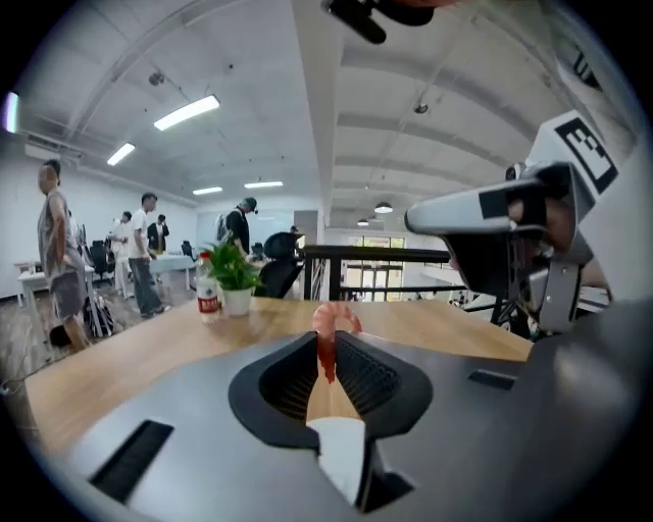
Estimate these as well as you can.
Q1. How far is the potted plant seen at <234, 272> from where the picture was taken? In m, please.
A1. Approximately 0.448 m.

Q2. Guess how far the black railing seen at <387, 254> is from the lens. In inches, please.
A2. Maybe 31.7 in.

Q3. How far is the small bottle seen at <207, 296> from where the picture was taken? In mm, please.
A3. I'd say 387 mm.

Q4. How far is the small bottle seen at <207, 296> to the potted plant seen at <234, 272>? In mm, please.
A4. Roughly 109 mm.

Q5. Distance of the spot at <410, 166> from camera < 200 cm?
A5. No

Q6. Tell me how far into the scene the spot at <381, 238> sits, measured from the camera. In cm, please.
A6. 738.8 cm, roughly.

